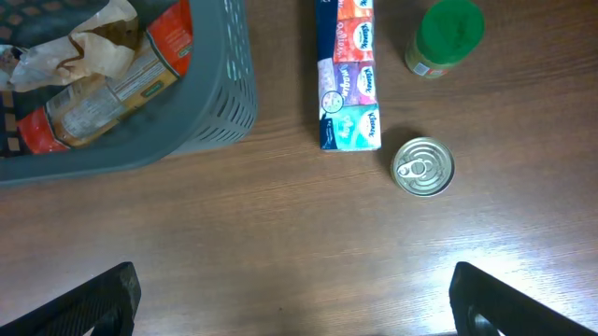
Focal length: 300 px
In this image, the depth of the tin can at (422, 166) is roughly 38.4 centimetres.
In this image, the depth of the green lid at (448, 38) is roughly 33.3 centimetres.
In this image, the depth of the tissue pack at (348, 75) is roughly 37.0 centimetres.
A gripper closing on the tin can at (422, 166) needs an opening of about 7.6 centimetres.
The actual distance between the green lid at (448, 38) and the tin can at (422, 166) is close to 15.1 centimetres.
